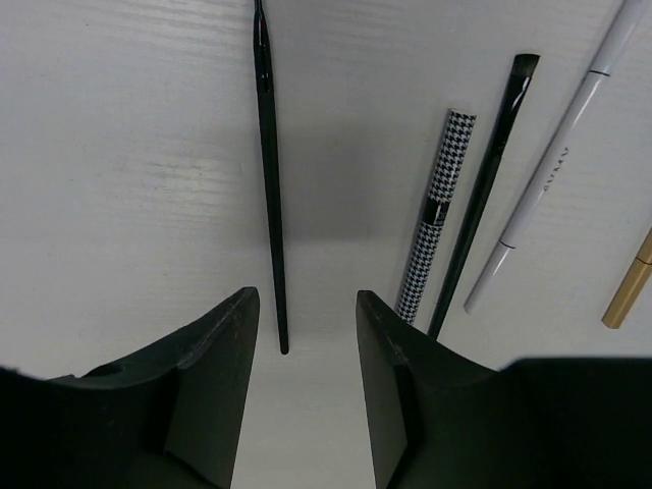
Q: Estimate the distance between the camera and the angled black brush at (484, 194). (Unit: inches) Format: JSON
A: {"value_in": 6.4}
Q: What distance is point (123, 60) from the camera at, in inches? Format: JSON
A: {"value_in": 5.3}
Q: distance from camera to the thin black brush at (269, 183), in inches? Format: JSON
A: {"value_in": 6.1}
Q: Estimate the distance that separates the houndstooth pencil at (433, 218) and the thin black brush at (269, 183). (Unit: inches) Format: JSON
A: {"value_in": 2.7}
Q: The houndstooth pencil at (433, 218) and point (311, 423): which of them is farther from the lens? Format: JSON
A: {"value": "point (311, 423)"}
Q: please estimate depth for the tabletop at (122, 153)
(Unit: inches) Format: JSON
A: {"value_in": 5.9}
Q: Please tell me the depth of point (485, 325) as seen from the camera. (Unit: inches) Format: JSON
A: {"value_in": 8.0}
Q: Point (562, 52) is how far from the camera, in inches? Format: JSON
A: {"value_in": 5.6}
